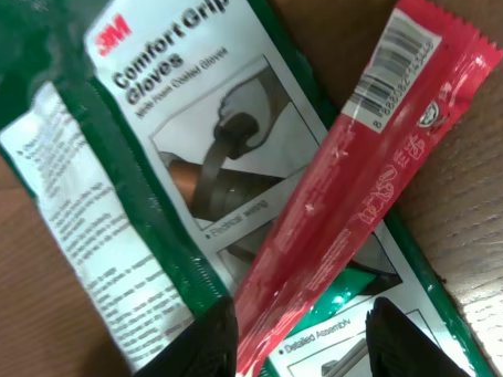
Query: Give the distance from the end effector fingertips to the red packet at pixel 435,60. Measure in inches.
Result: 3.0 inches
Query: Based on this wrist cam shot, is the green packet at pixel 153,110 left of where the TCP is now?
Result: yes
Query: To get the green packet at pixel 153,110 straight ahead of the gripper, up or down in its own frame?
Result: up
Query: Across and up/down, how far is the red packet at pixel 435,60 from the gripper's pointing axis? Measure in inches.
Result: right by 1.4 inches and up by 2.4 inches
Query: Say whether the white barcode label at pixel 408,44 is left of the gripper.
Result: no
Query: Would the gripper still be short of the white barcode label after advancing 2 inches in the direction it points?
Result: no
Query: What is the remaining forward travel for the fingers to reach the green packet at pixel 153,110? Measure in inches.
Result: 2.1 inches
